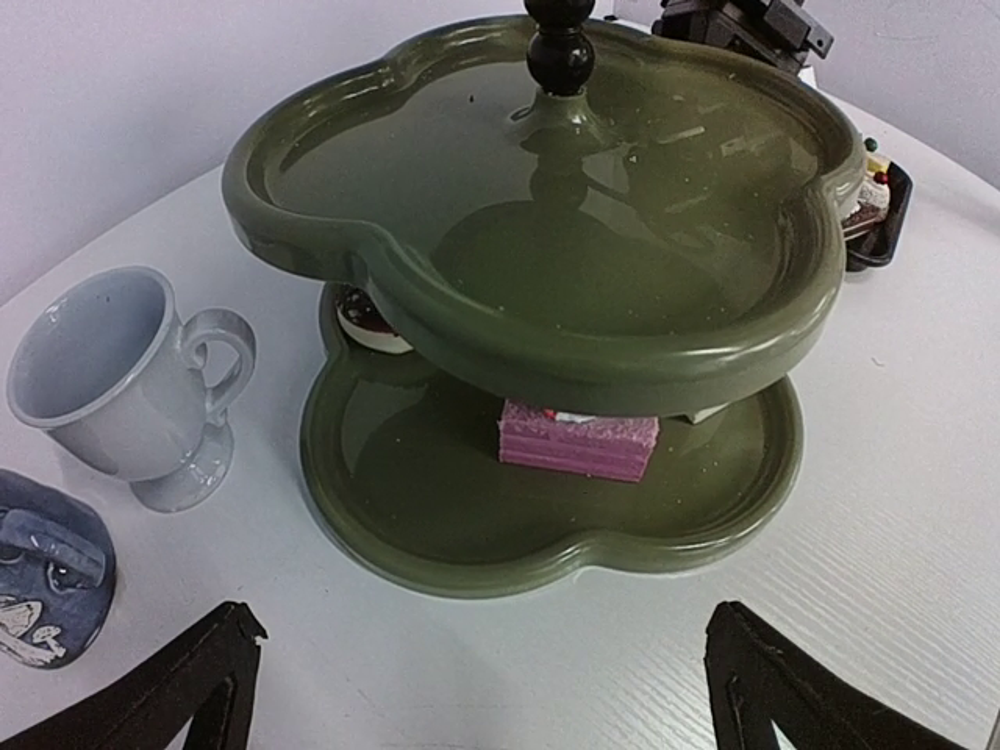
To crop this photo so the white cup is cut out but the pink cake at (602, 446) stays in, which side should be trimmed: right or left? Left.
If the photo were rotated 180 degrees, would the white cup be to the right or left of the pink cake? Right.
